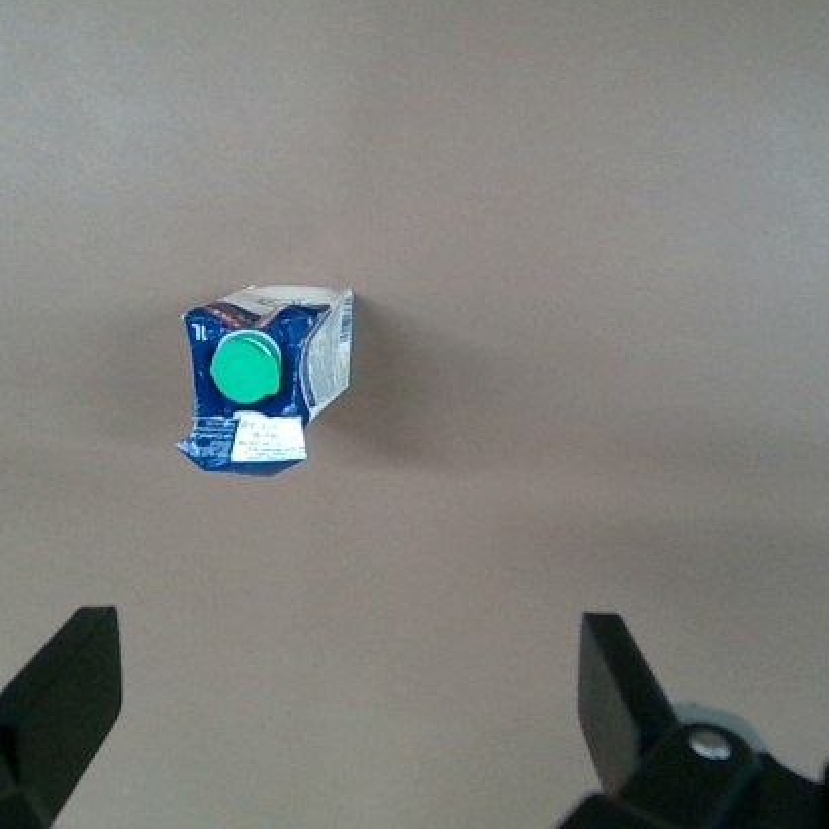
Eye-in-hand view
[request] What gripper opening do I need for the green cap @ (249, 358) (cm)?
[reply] around 3.3 cm
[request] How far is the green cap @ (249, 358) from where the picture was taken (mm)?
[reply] around 363 mm
